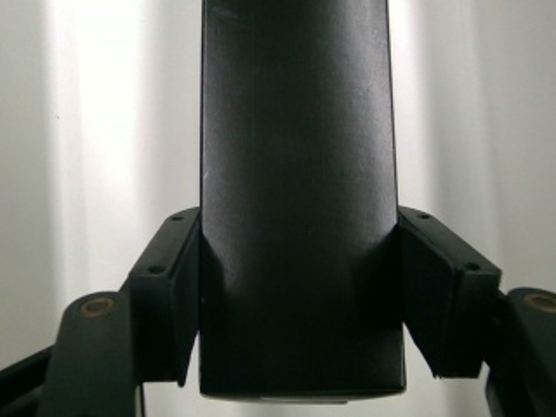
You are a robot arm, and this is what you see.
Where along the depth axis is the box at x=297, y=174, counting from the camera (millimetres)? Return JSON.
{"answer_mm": 80}
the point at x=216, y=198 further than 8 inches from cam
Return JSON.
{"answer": false}
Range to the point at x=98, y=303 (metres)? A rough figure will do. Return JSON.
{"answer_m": 0.06}
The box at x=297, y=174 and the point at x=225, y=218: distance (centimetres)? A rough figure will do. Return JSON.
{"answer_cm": 2}
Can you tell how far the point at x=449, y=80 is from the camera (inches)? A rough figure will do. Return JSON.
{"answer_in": 7}
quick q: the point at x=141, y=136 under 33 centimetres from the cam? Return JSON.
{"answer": true}
